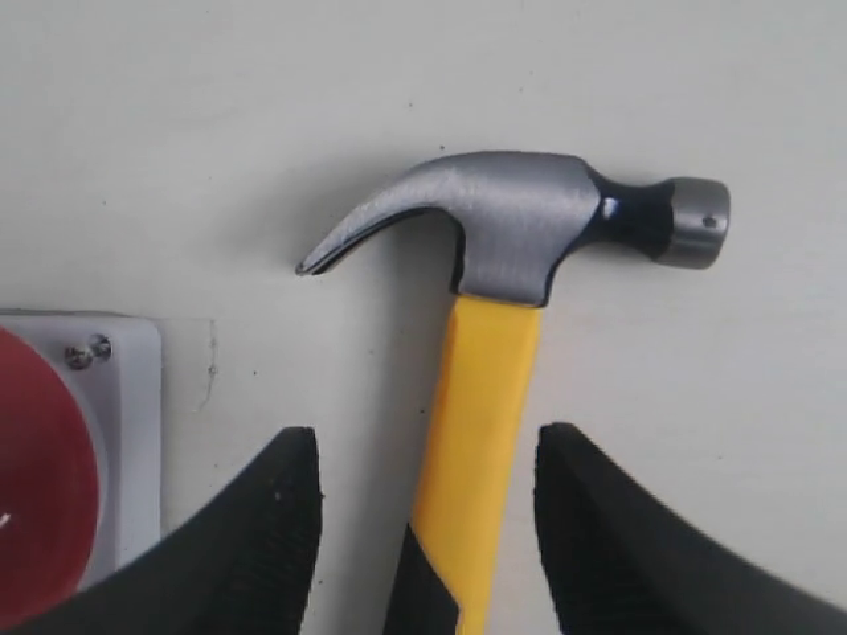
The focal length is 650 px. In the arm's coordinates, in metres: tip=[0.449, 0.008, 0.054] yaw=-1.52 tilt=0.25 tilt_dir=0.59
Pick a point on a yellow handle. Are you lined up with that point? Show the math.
Yellow handle: at (483, 398)
Where the gripper would land: (450, 387)
Offset right in the picture ≈ 0.009 m
Offset up in the picture ≈ -0.002 m
Picture right, in the arm's axes = (cos(yaw), sin(yaw)) = (cos(-1.52), sin(-1.52)) = (0.051, -0.999)
Picture up, in the arm's axes = (-sin(yaw), cos(yaw)) = (0.999, 0.051)
Move = offset right × picture right + offset up × picture up = 0.009 × (0.051, -0.999) + (-0.002) × (0.999, 0.051) = (-0.002, -0.009) m
Target = tip + move = (0.449, 0.008) + (-0.002, -0.009) = (0.447, -0.001) m
Distance to move = √((-0.002)² + (-0.009)²) = 0.009 m
Lined up (within 0.02 m)? 0.009 < 0.02, so yes
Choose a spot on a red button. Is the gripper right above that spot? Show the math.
Red button: at (40, 451)
Where the gripper would land: (450, 387)
Offset right in the picture ≈ -0.101 m
Offset up in the picture ≈ -0.015 m
Picture right, in the arm's axes = (cos(yaw), sin(yaw)) = (cos(-1.52), sin(-1.52)) = (0.051, -0.999)
Picture up, in the arm's axes = (-sin(yaw), cos(yaw)) = (0.999, 0.051)
Move = offset right × picture right + offset up × picture up = -0.101 × (0.051, -0.999) + (-0.015) × (0.999, 0.051) = (-0.020, 0.100) m
Target = tip + move = (0.449, 0.008) + (-0.020, 0.100) = (0.429, 0.108) m
Distance to move = √((-0.020)² + 0.100²) = 0.102 m
Lined up (within 0.02 m)? 0.102 ≥ 0.02, so no
